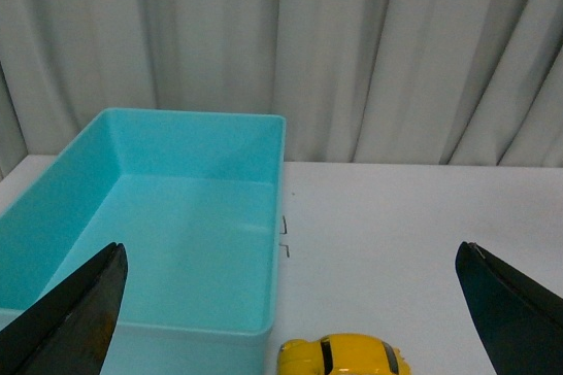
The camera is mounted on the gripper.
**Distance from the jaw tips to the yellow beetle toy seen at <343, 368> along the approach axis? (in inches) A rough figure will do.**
4 in

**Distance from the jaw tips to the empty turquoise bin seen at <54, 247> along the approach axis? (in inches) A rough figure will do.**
9 in

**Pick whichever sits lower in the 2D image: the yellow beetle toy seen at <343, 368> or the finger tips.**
the yellow beetle toy seen at <343, 368>

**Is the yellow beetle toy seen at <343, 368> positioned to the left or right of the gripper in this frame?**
right

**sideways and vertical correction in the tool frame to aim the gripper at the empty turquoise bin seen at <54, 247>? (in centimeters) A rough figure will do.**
21 cm to the left, 22 cm down

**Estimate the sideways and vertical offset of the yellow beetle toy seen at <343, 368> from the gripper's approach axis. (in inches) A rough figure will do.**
2 in to the right, 8 in down

